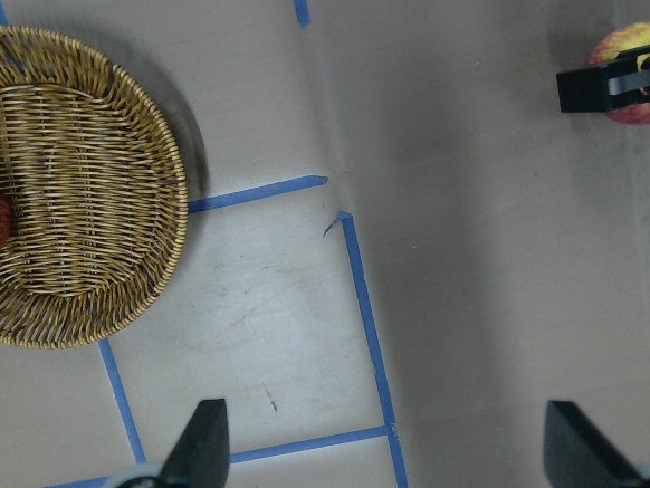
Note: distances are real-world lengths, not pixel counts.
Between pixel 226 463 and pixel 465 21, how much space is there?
0.37 m

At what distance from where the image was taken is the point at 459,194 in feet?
1.39

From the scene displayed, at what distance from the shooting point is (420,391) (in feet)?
1.50

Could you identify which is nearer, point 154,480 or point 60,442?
point 154,480

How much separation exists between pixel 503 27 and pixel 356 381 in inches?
12.40

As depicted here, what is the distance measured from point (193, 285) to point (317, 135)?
0.16m

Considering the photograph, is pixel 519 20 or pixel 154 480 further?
pixel 519 20

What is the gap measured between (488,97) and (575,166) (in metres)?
0.09

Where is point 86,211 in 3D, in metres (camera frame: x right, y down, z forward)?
(-0.194, -0.026, 0.425)

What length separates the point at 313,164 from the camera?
421mm

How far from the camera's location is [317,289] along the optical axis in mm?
441

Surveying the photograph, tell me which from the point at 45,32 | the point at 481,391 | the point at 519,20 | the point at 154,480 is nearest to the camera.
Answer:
the point at 154,480

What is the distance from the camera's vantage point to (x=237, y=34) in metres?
0.40

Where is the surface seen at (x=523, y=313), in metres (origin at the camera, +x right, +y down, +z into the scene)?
(0.170, 0.059, 0.440)

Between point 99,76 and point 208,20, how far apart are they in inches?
3.63

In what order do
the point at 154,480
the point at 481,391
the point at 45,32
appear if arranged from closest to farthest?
the point at 154,480 < the point at 45,32 < the point at 481,391

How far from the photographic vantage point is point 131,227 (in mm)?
427

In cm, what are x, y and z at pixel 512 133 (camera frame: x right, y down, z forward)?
(15.0, -8.9, 41.2)

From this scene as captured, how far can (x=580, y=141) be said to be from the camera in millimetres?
412

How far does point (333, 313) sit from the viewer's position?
0.44 meters

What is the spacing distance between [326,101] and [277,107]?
1.56 inches

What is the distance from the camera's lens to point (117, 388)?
0.46m

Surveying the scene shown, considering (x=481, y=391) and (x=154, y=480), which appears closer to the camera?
(x=154, y=480)
